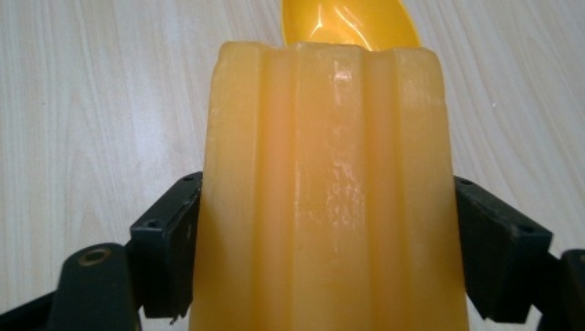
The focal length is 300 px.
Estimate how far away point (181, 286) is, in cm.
7.1
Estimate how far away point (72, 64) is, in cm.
22.0
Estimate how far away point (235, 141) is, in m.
0.081
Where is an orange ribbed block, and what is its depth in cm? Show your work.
Pixel: (330, 255)
Opposite edges: (203, 186), (453, 186)
Apparent size = 453 - 203 = 250 px
Real size ≈ 6.7 cm
Depth = focal length * real size / apparent size = 300 * 6.7 / 250 = 8.0 cm
